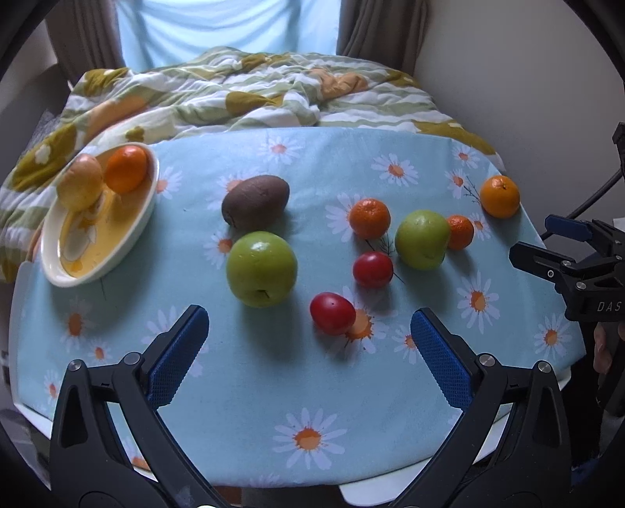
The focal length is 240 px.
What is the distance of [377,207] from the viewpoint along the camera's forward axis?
203mm

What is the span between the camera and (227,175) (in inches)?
9.98

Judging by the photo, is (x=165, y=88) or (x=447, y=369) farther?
(x=165, y=88)

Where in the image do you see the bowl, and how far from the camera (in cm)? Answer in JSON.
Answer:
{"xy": [129, 238], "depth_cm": 16.9}

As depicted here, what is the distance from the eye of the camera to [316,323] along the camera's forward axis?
0.170 m

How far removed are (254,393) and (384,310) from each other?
12.5 cm

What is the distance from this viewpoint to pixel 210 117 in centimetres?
59.2

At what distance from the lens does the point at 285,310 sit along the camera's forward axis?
18.5cm

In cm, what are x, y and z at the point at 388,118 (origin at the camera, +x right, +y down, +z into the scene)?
(24.4, -38.0, 66.0)

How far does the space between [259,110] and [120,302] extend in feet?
1.670

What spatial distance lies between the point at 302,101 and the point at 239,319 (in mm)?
608

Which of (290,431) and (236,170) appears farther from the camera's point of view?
(236,170)

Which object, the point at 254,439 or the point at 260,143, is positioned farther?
the point at 260,143

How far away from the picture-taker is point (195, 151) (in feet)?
0.896

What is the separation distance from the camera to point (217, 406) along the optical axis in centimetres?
13.9

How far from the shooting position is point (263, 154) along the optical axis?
10.81 inches

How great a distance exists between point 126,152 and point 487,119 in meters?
1.047

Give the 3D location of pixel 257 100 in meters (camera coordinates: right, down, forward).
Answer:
(-0.153, -0.395, 0.593)
